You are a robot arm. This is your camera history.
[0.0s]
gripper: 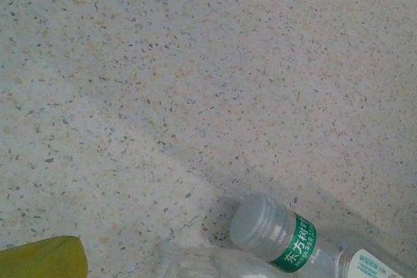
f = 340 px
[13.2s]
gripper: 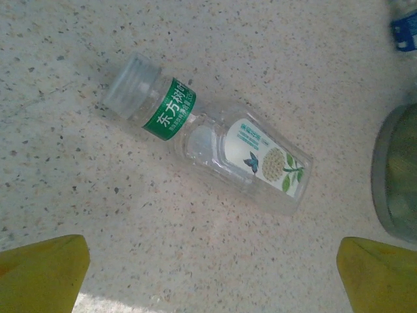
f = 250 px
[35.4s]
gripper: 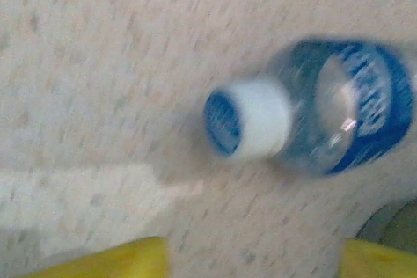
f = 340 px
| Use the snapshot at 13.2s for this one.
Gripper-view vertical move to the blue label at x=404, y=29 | up |
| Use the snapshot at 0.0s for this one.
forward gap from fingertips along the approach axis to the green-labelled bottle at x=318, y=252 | 10.2cm |
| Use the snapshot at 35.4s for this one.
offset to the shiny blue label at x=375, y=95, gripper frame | 4.8cm right, 2.3cm up and 6.0cm forward |
